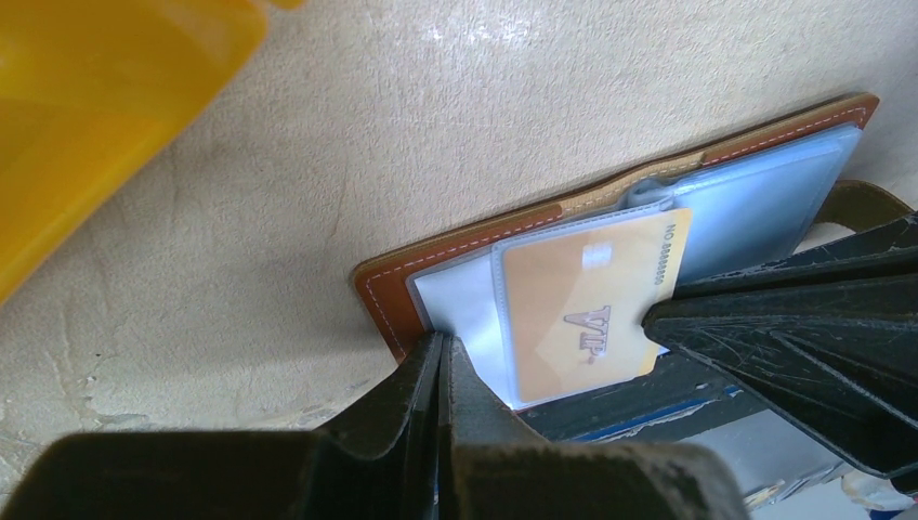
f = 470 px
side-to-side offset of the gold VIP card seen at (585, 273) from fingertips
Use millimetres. Right: 44 mm
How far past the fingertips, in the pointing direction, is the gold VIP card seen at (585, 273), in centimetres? 1.0 cm
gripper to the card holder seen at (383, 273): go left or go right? Left
